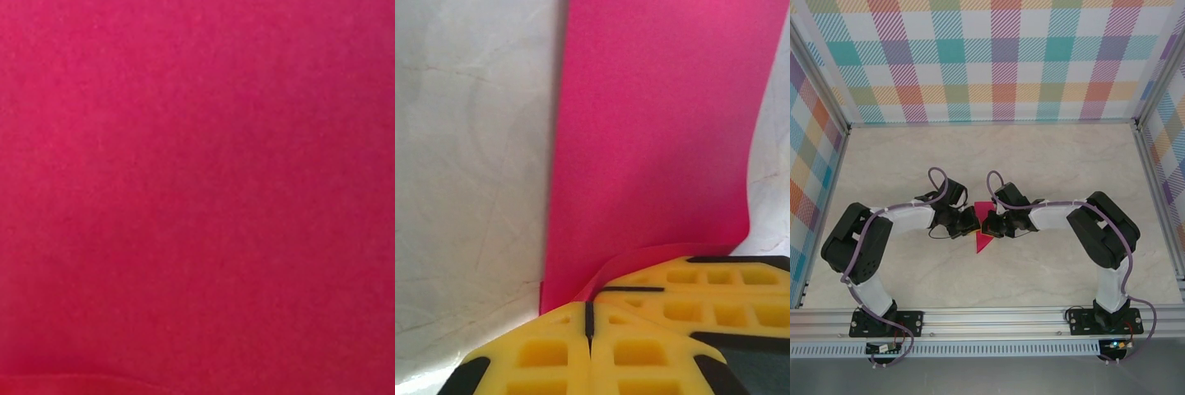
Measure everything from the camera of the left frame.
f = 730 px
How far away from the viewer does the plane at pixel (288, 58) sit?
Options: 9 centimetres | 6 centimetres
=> 6 centimetres
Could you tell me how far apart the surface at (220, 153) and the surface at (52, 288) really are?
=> 3 centimetres
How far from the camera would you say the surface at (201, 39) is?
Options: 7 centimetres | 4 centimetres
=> 7 centimetres
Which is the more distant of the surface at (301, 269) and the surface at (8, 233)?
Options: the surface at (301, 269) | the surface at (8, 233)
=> the surface at (8, 233)
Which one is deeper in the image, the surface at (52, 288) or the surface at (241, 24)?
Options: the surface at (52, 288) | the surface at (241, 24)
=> the surface at (52, 288)
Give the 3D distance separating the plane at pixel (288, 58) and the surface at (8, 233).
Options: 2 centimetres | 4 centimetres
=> 4 centimetres
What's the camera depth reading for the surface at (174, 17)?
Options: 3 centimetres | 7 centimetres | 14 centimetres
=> 7 centimetres
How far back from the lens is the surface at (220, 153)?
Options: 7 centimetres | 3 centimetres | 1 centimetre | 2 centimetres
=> 7 centimetres
